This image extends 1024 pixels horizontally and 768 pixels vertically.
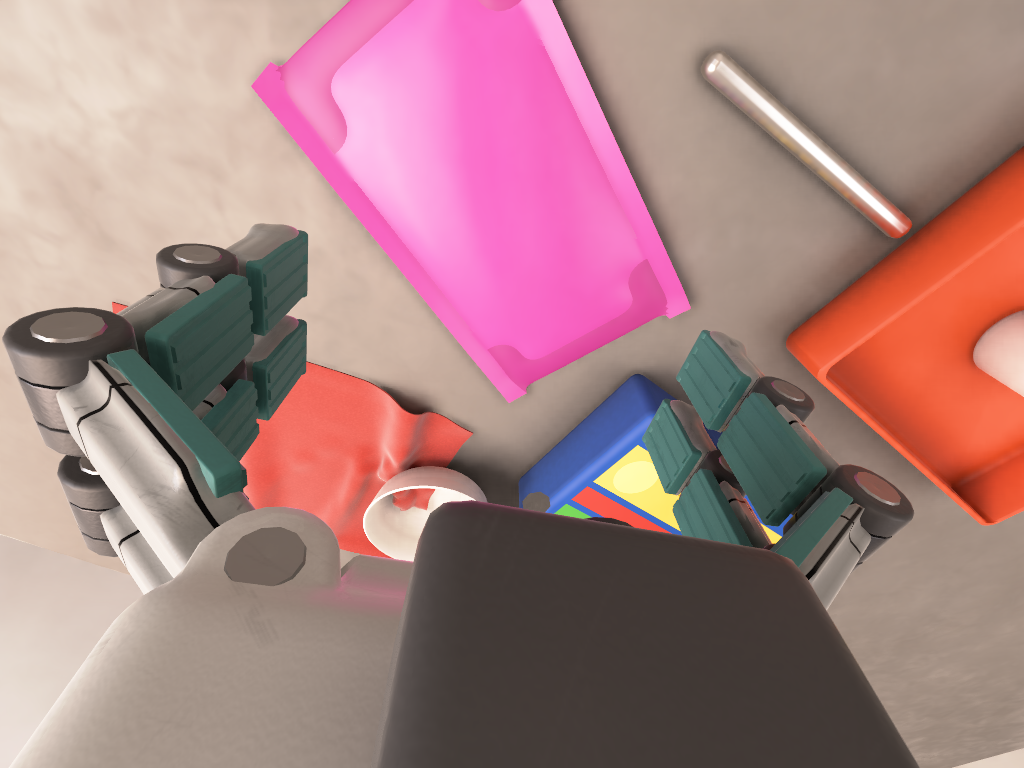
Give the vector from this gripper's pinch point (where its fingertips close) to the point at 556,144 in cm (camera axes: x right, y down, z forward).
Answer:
(3.0, -12.9, 12.0)

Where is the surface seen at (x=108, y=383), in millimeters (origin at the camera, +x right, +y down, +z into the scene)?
(-57, 0, 65)

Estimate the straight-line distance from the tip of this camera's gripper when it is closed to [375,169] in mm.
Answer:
191

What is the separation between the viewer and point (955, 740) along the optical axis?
2.791ft

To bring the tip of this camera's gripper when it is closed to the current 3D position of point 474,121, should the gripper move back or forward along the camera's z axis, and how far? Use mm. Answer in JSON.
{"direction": "forward", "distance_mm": 111}

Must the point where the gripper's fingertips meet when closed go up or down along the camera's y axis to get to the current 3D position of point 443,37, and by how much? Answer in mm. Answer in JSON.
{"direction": "up", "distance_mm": 172}

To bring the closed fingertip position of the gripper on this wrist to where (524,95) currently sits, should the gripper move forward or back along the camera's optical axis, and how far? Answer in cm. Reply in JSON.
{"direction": "forward", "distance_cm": 10.6}

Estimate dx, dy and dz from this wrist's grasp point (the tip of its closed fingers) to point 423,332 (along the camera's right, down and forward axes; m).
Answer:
(-0.064, -0.028, 0.201)

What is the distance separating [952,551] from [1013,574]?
109mm

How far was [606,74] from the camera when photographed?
0.258m

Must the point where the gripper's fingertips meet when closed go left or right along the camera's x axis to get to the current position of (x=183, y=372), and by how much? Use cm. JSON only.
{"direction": "left", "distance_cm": 5.5}

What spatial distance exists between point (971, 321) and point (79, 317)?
1.631ft

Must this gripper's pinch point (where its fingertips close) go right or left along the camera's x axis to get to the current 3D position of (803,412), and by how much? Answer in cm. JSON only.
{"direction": "right", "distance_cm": 7.8}

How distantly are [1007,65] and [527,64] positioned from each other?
0.271 metres

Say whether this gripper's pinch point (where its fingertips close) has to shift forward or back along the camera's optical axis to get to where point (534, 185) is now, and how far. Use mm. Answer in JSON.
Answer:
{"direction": "forward", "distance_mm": 130}

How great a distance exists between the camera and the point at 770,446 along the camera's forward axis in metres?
0.107

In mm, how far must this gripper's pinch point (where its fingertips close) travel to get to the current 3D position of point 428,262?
185

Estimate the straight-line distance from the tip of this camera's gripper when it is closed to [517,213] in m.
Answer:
0.169

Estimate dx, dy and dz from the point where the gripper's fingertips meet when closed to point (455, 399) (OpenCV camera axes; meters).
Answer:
(-0.044, 0.024, 0.238)

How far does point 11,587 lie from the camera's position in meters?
1.108
